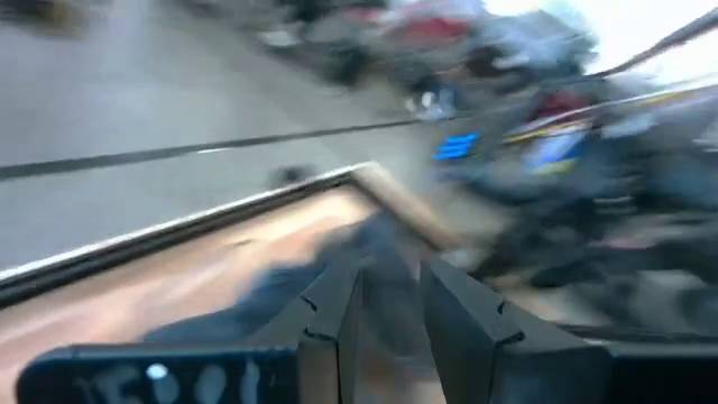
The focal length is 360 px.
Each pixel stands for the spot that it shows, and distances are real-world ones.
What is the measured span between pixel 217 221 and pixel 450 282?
18.33 inches

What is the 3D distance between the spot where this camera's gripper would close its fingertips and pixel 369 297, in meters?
0.37

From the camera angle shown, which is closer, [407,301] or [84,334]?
[84,334]

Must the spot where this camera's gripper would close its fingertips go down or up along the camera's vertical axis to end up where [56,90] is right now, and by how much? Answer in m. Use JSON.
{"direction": "up", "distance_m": 0.542}

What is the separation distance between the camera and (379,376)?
421 millimetres

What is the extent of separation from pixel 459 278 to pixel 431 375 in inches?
16.48

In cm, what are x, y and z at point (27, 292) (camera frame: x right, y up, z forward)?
(-30.2, -7.9, 32.4)

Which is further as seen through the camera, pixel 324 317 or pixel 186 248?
pixel 186 248

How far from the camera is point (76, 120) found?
156.8cm

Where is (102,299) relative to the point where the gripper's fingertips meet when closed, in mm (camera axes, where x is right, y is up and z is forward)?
(-264, -73, 243)

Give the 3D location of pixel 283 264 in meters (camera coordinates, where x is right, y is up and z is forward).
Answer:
(-0.106, -0.080, 0.490)

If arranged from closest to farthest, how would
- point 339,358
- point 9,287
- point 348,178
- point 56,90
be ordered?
point 339,358, point 9,287, point 348,178, point 56,90

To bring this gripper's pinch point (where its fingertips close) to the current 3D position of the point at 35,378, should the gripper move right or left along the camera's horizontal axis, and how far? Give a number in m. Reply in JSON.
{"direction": "left", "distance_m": 0.042}

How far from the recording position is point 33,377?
0.116ft

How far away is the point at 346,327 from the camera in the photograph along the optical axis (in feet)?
0.22

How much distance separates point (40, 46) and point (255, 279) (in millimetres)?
2198

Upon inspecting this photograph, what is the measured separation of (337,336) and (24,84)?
7.176 feet

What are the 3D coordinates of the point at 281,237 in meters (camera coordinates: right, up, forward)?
(-0.119, -0.047, 0.533)

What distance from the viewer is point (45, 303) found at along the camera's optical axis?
32.7 centimetres

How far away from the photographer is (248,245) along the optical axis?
49.2 cm

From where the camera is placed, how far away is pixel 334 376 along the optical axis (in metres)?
0.06

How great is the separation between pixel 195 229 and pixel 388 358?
29.1 centimetres

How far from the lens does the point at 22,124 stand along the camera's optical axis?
4.672ft

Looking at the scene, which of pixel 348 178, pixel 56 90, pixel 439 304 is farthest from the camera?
pixel 56 90

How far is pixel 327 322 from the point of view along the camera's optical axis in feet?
0.21

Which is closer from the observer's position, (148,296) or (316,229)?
(148,296)

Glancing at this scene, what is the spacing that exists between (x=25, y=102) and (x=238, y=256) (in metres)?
1.70
